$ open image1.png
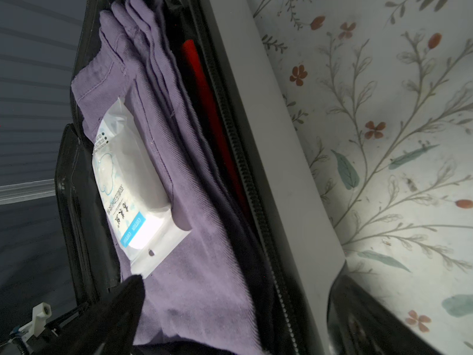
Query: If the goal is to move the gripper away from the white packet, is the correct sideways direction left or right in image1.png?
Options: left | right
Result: right
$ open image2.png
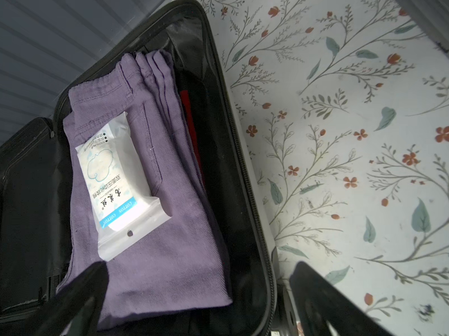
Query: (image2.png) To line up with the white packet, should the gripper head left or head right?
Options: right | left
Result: left
